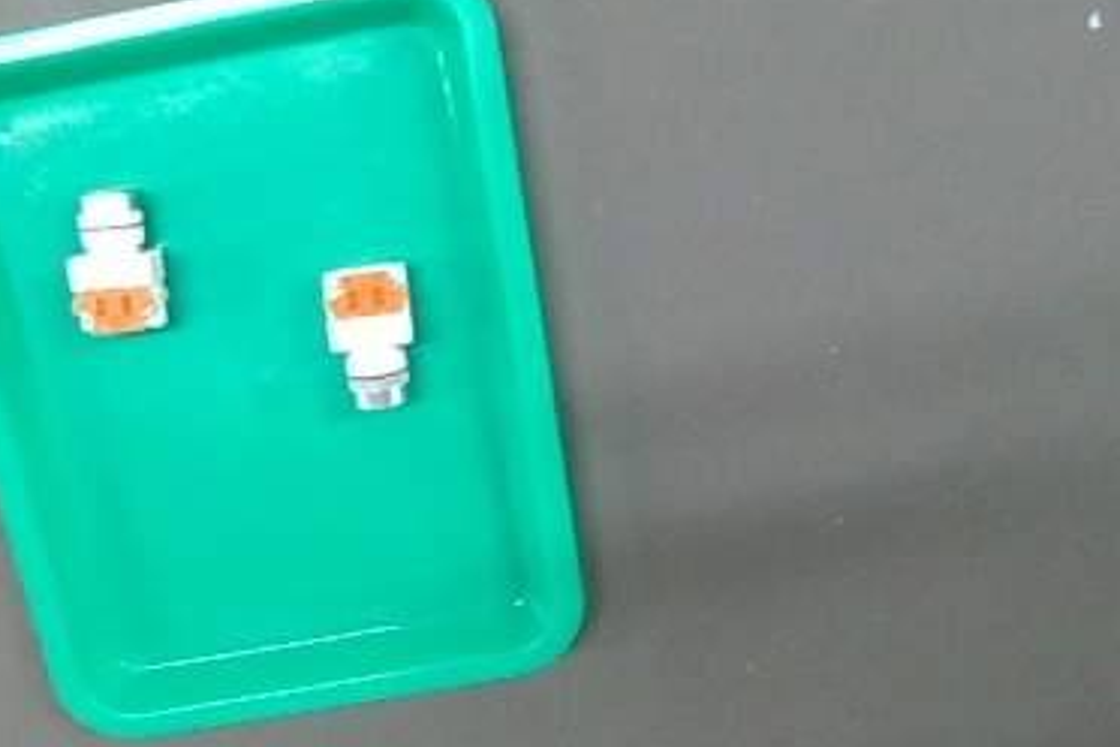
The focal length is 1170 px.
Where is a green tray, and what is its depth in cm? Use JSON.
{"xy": [245, 549], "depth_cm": 58.5}
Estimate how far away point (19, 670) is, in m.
0.60
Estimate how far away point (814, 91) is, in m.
0.52
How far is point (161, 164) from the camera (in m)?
0.53
